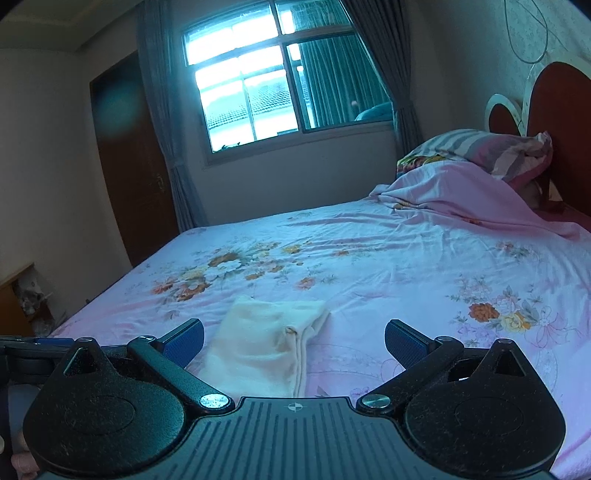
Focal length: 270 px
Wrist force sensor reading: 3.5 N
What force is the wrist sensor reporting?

The wrist sensor is reporting a force of 3.5 N.

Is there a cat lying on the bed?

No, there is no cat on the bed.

Based on this photo, what's the distance between the bunched pink cover seen at (455, 192) and point (355, 57)?

I'd say 1.85 meters.

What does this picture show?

A robot gripper with black pads is in front of a bed with a floral pink sheet and a folded white cloth on it, in a bedroom with a curtained window.

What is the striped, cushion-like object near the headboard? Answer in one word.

Pillow

